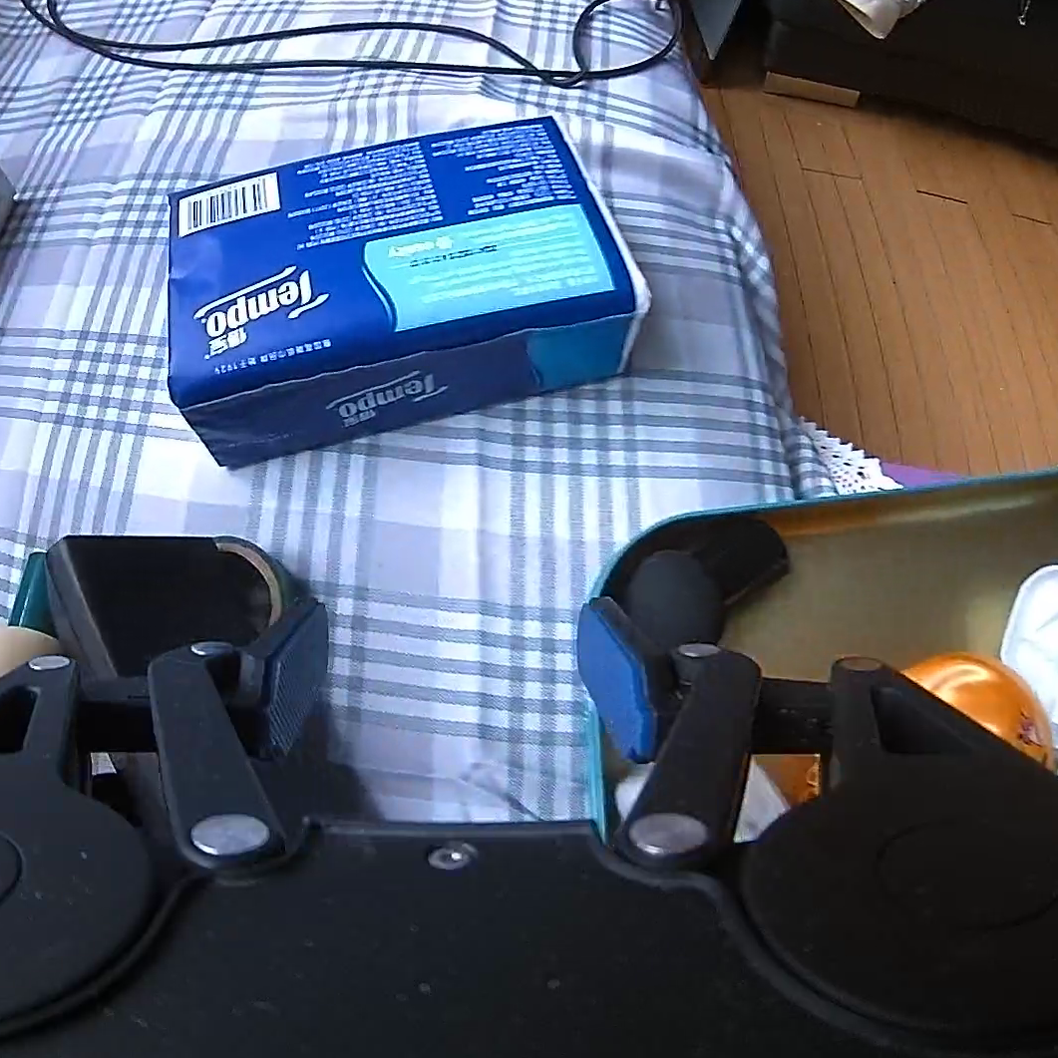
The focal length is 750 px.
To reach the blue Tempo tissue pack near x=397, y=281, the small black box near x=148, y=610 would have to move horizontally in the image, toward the right.
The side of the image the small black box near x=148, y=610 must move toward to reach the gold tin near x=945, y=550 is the right.
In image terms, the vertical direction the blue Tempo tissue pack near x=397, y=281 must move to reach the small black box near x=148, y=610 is down.
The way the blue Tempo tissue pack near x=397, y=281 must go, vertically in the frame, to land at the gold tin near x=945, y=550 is down.
